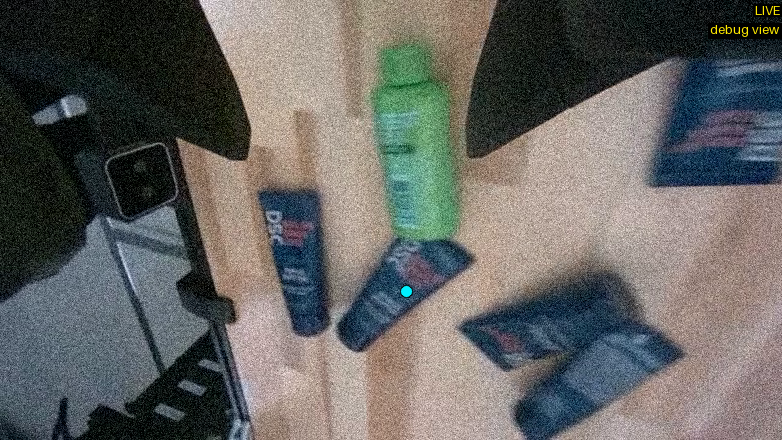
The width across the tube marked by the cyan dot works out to 36 mm.
